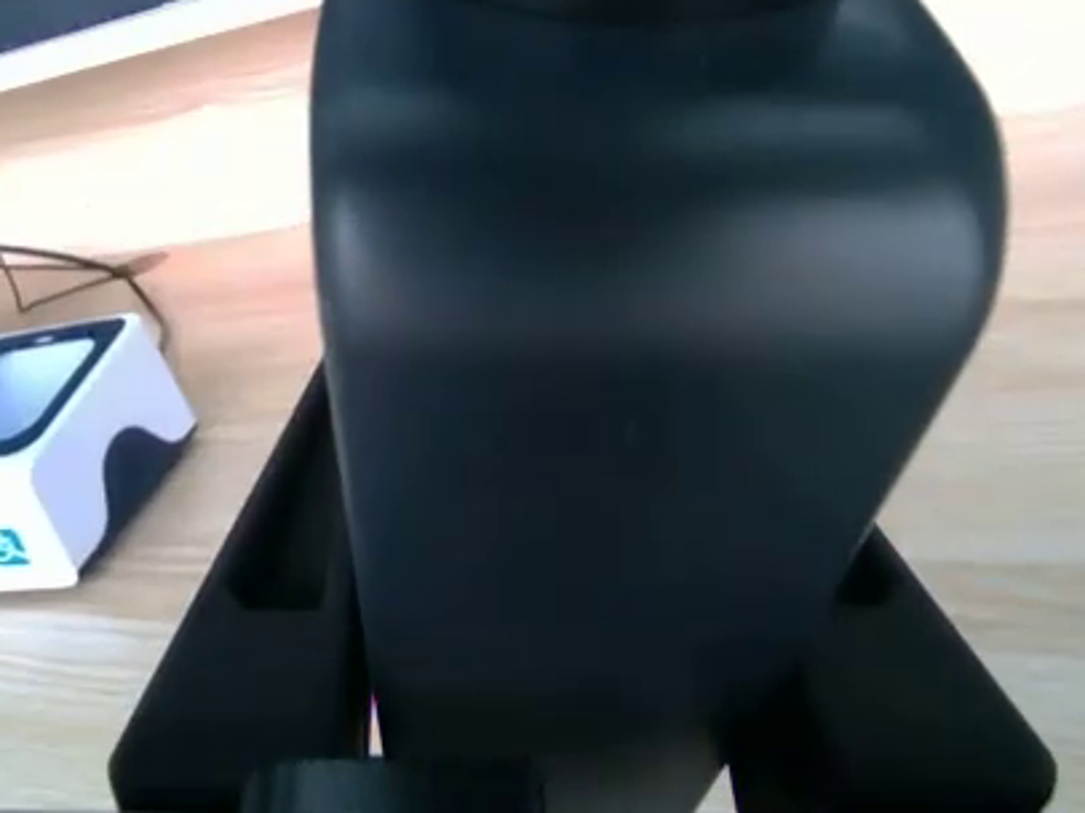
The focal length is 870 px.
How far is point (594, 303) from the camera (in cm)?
4.6
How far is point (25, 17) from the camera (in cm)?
218.1
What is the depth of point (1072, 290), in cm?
33.3
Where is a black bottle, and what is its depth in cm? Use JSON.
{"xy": [658, 161], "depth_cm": 4.5}
